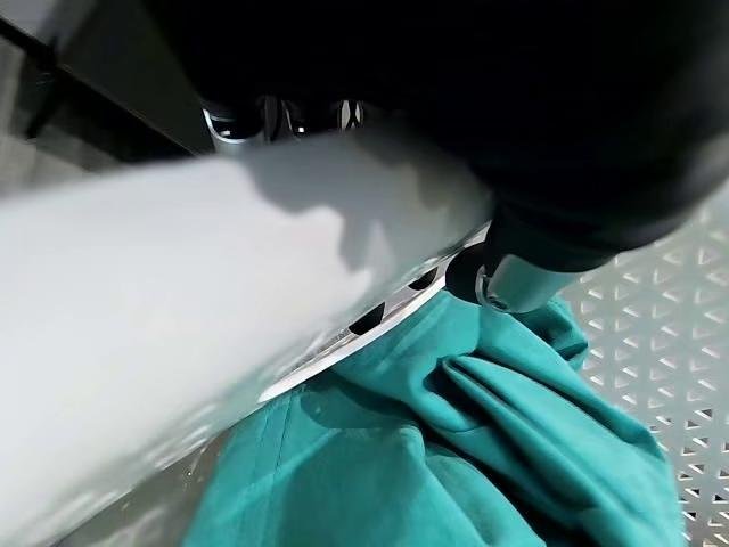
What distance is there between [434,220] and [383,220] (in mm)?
13

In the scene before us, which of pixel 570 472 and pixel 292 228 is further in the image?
pixel 570 472

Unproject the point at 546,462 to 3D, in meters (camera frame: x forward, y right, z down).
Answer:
(0.108, 0.055, 0.051)

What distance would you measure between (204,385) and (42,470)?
2.2 centimetres

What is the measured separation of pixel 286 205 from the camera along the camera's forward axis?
0.205ft

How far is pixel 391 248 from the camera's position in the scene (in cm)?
7.3

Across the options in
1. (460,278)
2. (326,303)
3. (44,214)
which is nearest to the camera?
(44,214)

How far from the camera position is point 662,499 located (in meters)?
0.110

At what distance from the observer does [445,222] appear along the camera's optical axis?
0.080m

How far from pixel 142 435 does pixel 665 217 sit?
0.314 ft

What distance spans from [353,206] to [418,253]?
19 mm

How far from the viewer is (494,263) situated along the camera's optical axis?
0.088m

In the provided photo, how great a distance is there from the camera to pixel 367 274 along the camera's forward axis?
2.85 inches

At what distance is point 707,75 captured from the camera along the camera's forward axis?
0.148 feet

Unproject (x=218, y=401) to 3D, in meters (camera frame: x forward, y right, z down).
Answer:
(0.065, -0.027, 0.020)

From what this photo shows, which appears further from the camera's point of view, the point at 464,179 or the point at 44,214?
the point at 464,179

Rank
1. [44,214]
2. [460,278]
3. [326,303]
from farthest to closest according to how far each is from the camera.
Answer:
[460,278]
[326,303]
[44,214]

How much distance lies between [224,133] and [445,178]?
54 millimetres

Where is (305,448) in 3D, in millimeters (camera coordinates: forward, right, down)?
(121, -21, 52)

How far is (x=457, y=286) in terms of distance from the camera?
10.8 centimetres

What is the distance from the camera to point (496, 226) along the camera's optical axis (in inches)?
3.19

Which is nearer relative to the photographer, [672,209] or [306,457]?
[672,209]

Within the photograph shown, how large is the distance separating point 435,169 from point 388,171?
1.1 centimetres
